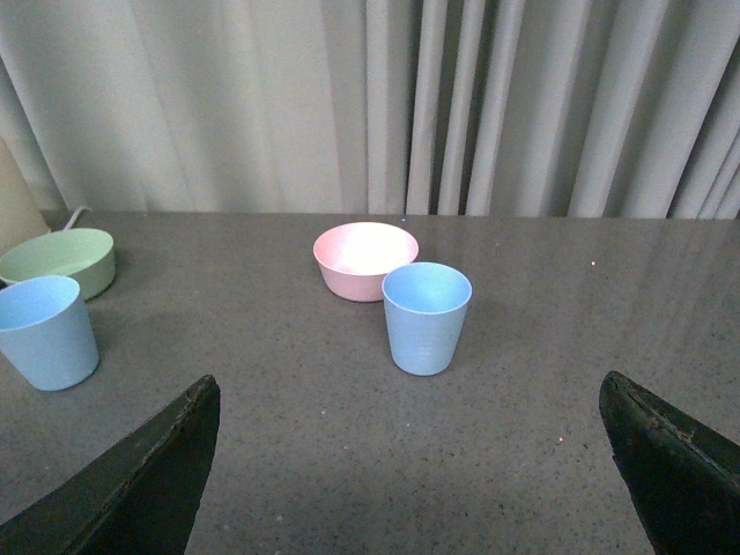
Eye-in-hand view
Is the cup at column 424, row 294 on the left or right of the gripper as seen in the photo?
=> Right for the cup at column 424, row 294.
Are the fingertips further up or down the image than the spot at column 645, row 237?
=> In the image, the fingertips appear further down.
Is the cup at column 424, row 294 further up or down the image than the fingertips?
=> In the image, the cup at column 424, row 294 appears further up.
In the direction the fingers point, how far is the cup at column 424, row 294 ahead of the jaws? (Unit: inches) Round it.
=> About 12 inches along the axis.
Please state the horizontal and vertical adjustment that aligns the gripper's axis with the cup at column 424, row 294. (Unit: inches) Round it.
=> Move the gripper 2 inches right and 6 inches down.
